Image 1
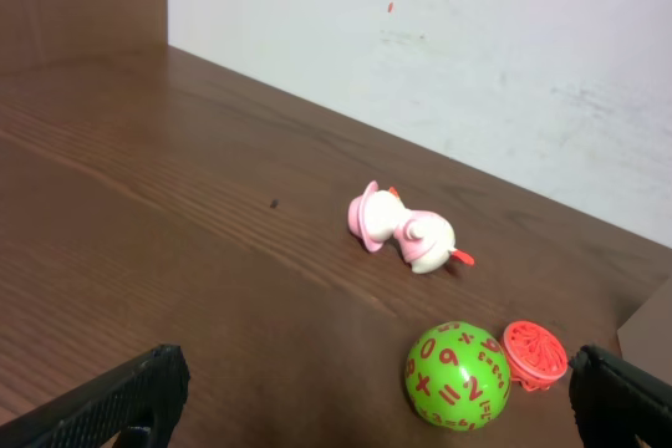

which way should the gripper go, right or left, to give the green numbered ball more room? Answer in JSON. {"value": "left"}
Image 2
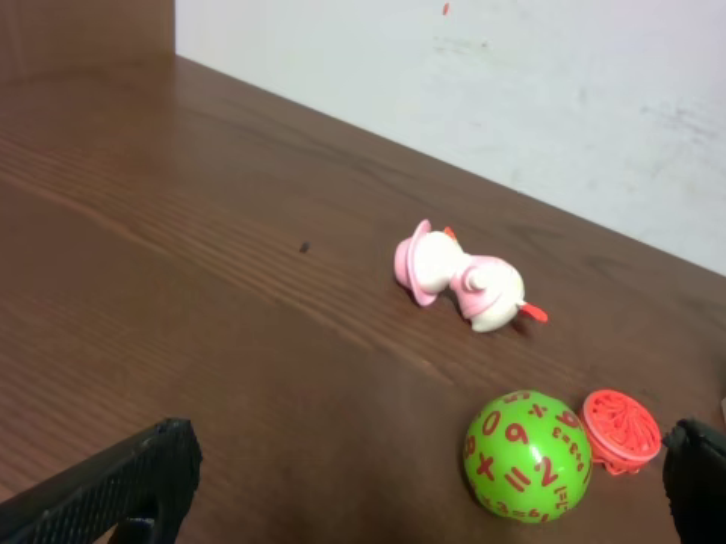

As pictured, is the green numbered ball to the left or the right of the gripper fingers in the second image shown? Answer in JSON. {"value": "right"}
